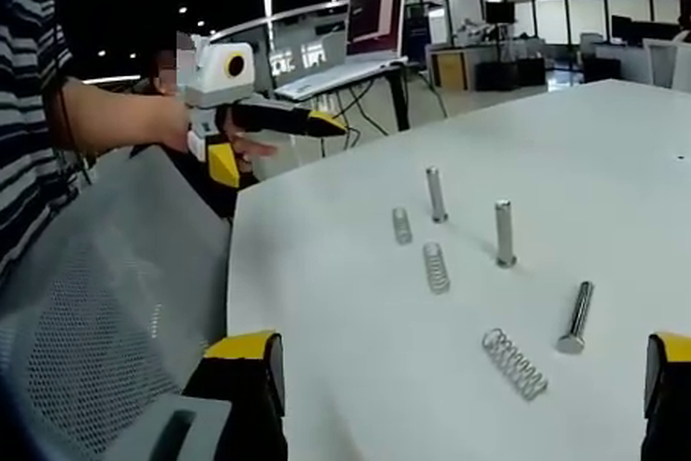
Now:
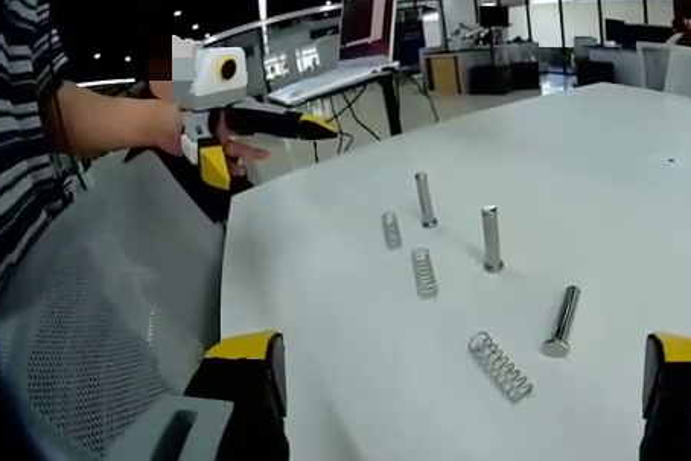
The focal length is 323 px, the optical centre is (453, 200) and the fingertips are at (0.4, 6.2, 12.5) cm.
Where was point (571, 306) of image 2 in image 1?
[585, 302]
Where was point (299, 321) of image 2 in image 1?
[304, 318]
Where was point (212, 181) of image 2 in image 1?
[220, 179]
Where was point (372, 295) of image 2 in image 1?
[382, 291]
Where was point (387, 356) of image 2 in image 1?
[398, 353]
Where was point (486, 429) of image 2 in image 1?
[499, 428]
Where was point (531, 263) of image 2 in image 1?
[543, 259]
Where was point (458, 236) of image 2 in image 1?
[470, 231]
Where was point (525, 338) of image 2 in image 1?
[540, 334]
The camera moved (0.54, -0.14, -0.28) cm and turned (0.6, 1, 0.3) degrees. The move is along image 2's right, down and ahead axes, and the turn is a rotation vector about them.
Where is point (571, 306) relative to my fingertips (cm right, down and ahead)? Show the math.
Same point in image 1: (585, 302)
Lens distortion: too large to triangulate
Estimated depth ~ 21.0 cm
Right of the camera ~ 8.3 cm
Down from the camera ~ 7.5 cm
From the fingertips = (right, down, depth) - fingertips = (8.3, 7.5, 21.0) - (0.4, 6.2, 12.5) = (7.9, 1.3, 8.5) cm
Between the fingers? no
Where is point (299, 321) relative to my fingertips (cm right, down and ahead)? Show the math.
Same point in image 1: (304, 318)
Lens distortion: too large to triangulate
Estimated depth ~ 23.4 cm
Right of the camera ~ -12.9 cm
Down from the camera ~ 10.1 cm
From the fingertips = (right, down, depth) - fingertips = (-12.9, 10.1, 23.4) - (0.4, 6.2, 12.5) = (-13.3, 3.9, 10.9) cm
Between the fingers? no
